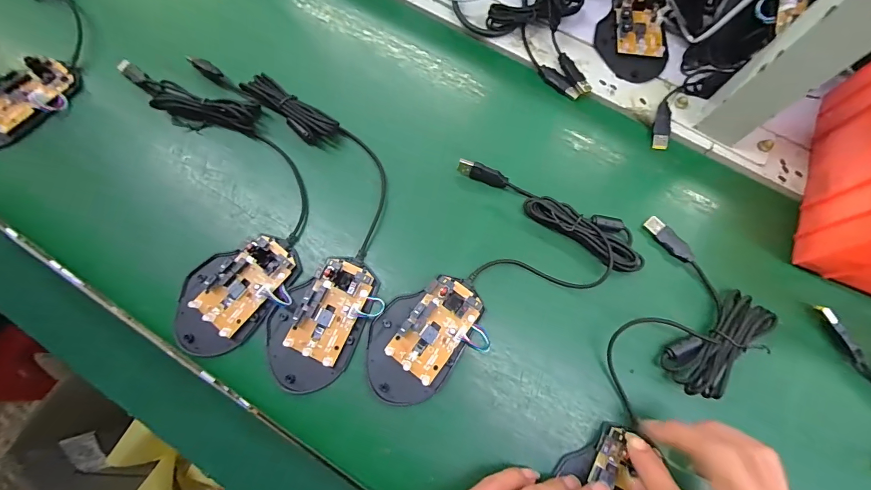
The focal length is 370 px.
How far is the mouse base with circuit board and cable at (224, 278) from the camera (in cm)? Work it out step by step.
Edges: (128, 60), (191, 355)
Physical size ≈ 26.7 cm
Size in the image = sqrt((191 - 128)^2 + (355 - 60)^2) = 302 px
Distance = focal length * physical size / size in the image = 370 * 26.7 / 302 = 32.7 cm
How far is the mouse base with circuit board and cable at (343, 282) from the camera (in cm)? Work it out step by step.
Edges: (267, 75), (300, 395)
Physical size ≈ 28.2 cm
Size in the image = sqrt((300 - 267)^2 + (395 - 75)^2) = 322 px
Distance = focal length * physical size / size in the image = 370 * 28.2 / 322 = 32.4 cm
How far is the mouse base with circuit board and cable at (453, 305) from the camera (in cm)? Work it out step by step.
Edges: (368, 380), (624, 223)
Physical size ≈ 25.3 cm
Size in the image = sqrt((624 - 368)^2 + (380 - 223)^2) = 300 px
Distance = focal length * physical size / size in the image = 370 * 25.3 / 300 = 31.2 cm
